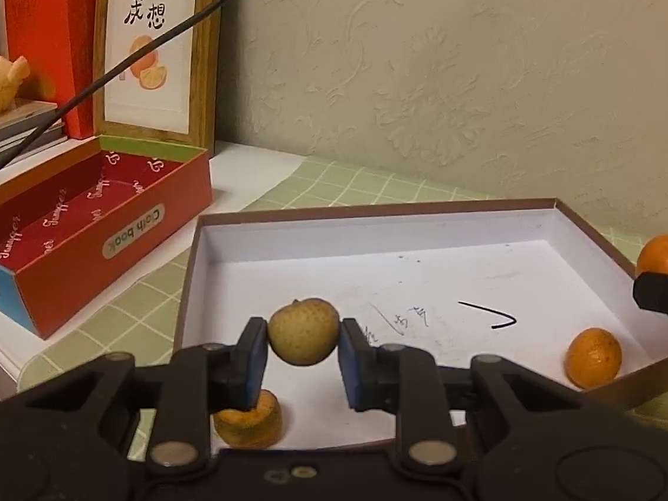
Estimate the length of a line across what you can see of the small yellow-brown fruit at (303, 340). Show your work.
Physical span ≈ 2.2 cm
Opposite edges: (303, 300), (303, 365)
Span in pixels = 365 - 300 = 65 px
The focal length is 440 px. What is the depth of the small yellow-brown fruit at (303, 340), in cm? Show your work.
Distance from the camera = focal length · physical span / span in pixels = 440 · 2.2 / 65 = 14.9 cm
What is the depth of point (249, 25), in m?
0.54
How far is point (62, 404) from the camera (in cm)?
7.5
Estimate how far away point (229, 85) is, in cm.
59.9
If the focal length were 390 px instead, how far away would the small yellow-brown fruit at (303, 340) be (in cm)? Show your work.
Distance from the camera = focal length · physical span / span in pixels = 390 · 2.2 / 65 = 13.2 cm
